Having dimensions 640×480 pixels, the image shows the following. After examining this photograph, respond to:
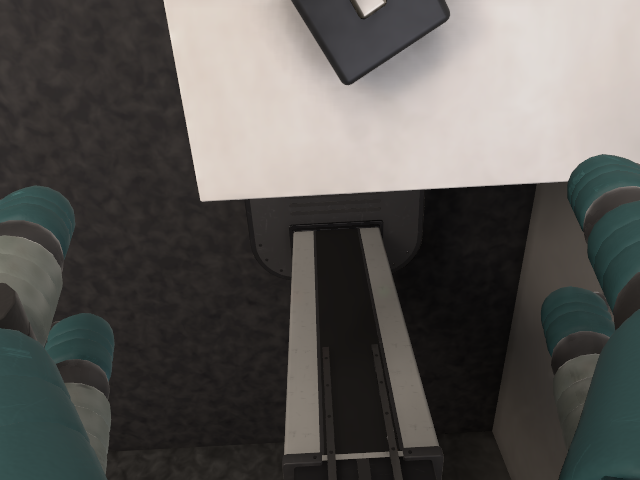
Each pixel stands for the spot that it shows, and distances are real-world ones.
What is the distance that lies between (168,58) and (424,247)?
2.978ft

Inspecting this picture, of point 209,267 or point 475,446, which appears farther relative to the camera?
point 475,446

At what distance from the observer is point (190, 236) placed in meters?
1.518

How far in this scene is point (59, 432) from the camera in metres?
0.054

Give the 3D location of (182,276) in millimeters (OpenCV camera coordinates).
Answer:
(-438, 116, 1588)

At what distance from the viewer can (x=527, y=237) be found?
60.84 inches

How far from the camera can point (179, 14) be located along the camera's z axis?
38.6 cm

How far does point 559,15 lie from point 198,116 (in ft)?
0.993

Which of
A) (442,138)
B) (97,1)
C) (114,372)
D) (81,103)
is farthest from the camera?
(114,372)

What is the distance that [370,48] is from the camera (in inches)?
14.03

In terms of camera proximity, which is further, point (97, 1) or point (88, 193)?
point (88, 193)

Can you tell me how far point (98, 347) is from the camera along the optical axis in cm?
12.5

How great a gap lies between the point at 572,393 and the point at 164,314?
5.484ft

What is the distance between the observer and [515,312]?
167.6cm

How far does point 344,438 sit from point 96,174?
108.5cm

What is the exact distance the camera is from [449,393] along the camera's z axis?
187.8cm

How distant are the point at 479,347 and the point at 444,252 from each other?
1.417 ft

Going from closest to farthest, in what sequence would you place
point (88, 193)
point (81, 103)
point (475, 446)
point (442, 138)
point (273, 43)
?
point (273, 43), point (442, 138), point (81, 103), point (88, 193), point (475, 446)

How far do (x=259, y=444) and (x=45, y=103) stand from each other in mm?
1433

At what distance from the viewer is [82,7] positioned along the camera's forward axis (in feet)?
3.939

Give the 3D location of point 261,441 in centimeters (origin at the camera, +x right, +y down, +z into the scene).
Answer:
(-23.2, 80.1, 198.3)

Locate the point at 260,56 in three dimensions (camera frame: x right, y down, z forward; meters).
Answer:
(-0.048, -0.148, 0.403)

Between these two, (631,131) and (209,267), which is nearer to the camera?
(631,131)
